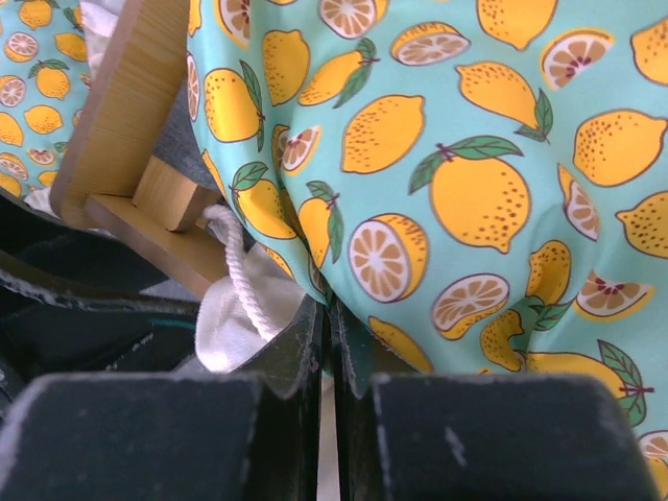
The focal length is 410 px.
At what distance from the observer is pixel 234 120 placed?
11.2cm

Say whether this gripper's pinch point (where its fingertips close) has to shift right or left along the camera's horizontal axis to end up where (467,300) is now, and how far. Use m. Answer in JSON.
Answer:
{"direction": "right", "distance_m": 0.035}

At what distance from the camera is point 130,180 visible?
20.6 cm

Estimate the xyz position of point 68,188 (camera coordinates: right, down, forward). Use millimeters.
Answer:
(-120, -29, 184)

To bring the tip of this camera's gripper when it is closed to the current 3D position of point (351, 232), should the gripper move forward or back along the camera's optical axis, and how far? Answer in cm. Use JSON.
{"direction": "back", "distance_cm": 4.9}

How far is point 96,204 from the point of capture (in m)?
0.190

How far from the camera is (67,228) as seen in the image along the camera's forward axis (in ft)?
0.683

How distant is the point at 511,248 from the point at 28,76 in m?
0.312

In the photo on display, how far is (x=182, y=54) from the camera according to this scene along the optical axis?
193 millimetres

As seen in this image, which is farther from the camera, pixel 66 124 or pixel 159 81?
pixel 66 124

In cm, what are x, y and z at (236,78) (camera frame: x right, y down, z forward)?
(-2.6, -4.7, 11.2)

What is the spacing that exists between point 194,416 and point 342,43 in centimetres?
11.3

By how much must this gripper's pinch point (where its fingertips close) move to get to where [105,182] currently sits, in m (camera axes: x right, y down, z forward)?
(-0.107, -0.052, 0.046)

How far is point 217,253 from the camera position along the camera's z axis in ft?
0.643

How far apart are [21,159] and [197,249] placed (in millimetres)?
180

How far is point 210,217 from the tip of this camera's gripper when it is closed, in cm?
8.6

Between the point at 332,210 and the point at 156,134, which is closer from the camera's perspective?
the point at 332,210

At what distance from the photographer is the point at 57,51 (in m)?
0.266

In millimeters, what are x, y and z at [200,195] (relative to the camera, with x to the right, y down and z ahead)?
(-64, -27, 199)

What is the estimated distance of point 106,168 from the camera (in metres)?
0.193

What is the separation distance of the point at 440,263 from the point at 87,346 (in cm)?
13.6

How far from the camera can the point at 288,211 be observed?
11.9 centimetres

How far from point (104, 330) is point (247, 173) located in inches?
3.64

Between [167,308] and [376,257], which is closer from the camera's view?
[376,257]

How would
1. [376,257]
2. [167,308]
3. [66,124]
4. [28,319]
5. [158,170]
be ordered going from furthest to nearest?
[66,124] → [158,170] → [167,308] → [28,319] → [376,257]

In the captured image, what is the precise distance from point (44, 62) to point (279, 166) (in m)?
0.245

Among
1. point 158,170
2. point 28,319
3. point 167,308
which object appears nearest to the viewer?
point 28,319
